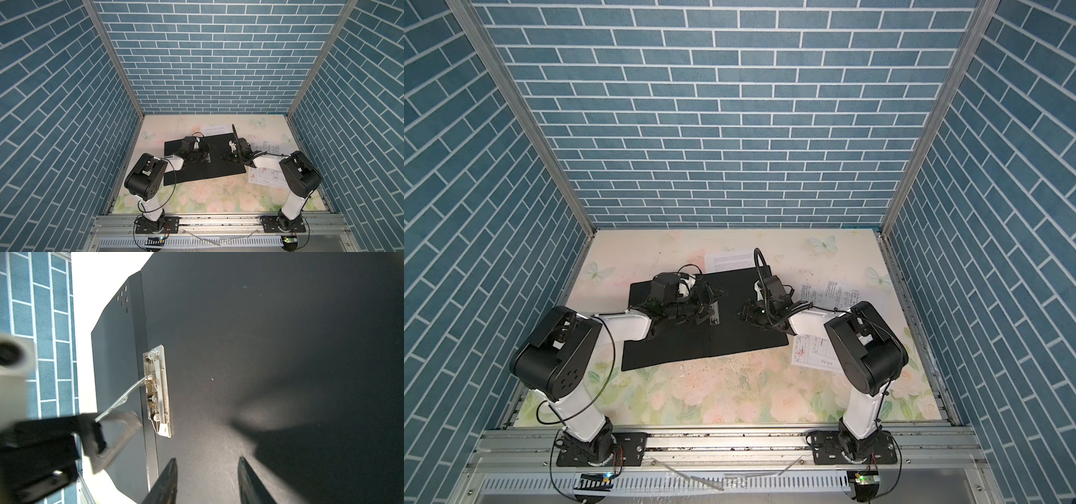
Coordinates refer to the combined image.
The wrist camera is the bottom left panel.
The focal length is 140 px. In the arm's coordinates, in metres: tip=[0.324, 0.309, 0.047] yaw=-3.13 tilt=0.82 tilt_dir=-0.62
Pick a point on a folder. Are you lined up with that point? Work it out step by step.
Folder: at (262, 339)
Going straight down, the gripper lands at: (226, 448)
Gap right in the picture: about 0.029 m
Gap up in the picture: about 0.079 m
Picture right, in the arm's axes = (cos(yaw), sin(yaw)) = (cos(-3.13), sin(-3.13)) = (-1.000, -0.012)
Picture up, in the arm's axes = (-sin(yaw), cos(yaw)) = (0.012, -1.000)
Move = gap right * picture right + gap up * picture up = 0.029 * (-1.000, -0.012) + 0.079 * (0.012, -1.000) = (-0.028, -0.079) m
Goal = tip + move = (0.324, 0.309) + (-0.028, -0.079) = (0.296, 0.230) m
Distance to move = sqrt((-0.028)^2 + (-0.079)^2) = 0.084 m
Lined up (within 0.02 m)? 0.084 >= 0.02, so no
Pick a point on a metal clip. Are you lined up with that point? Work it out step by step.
Metal clip: at (157, 392)
Going straight down, the gripper lands at: (226, 448)
Gap right in the picture: about -0.093 m
Gap up in the picture: about 0.039 m
Picture right, in the arm's axes = (cos(yaw), sin(yaw)) = (cos(-3.13), sin(-3.13)) = (-1.000, -0.012)
Picture up, in the arm's axes = (-sin(yaw), cos(yaw)) = (0.012, -1.000)
Move = gap right * picture right + gap up * picture up = -0.093 * (-1.000, -0.012) + 0.039 * (0.012, -1.000) = (0.093, -0.038) m
Goal = tip + move = (0.324, 0.309) + (0.093, -0.038) = (0.417, 0.271) m
Distance to move = sqrt(0.093^2 + (-0.038)^2) = 0.100 m
Lined up (within 0.02 m)? 0.100 >= 0.02, so no
